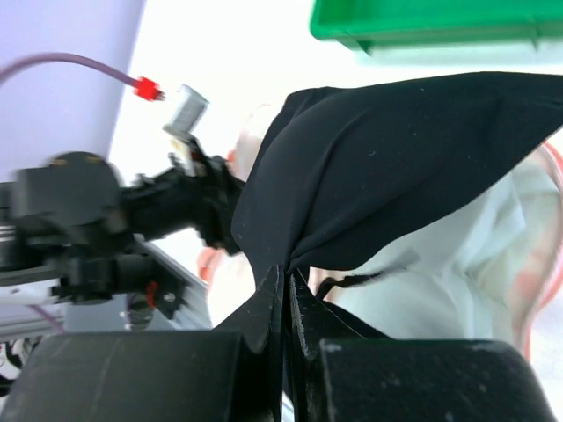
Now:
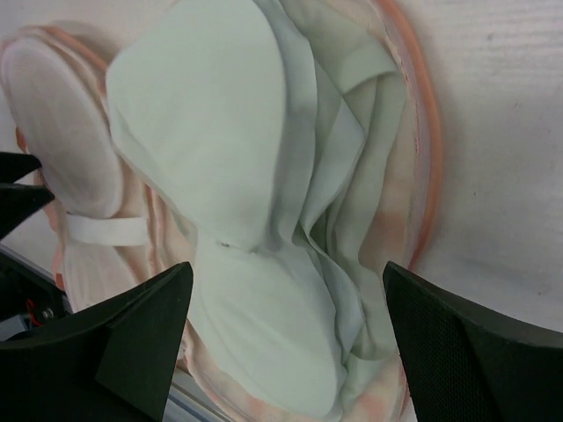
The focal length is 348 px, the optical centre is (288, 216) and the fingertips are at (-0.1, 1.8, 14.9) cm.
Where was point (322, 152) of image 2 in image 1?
[497, 225]
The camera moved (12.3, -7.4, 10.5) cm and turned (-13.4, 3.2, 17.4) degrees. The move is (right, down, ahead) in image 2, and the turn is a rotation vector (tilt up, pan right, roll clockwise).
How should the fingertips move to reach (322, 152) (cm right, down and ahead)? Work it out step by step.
Match in image 1: (497, 225)
Lens distortion: small
Without the rotation = (497, 225) rotated by (13.4, -3.2, -17.4) degrees = (460, 83)
Parallax in x = 460 - 322 = 138 px
Pixels from centre = 460 - 288 = 172 px
Depth = (focal length × move right - pixels from centre × move ahead) / parallax = (348 × 12.3 - 172 × 10.5) / 138 = (4280.4 - 1806) / 138 = 2474.4 / 138 = 17.9 cm
Right of the camera = (x - centre x) × depth / focal length = (322 - 288) × 17.9 / 348 = 1.7 cm
Down from the camera = (y - centre y) × depth / focal length = (152 - 216) × 17.9 / 348 = -3.3 cm
Offset = (right, down, depth) - fingertips = (1.7, -3.3, 17.9) - (-0.1, 1.8, 14.9) = (1.8, -5.1, 3.0) cm
Would the fingertips close on that exact spot? no
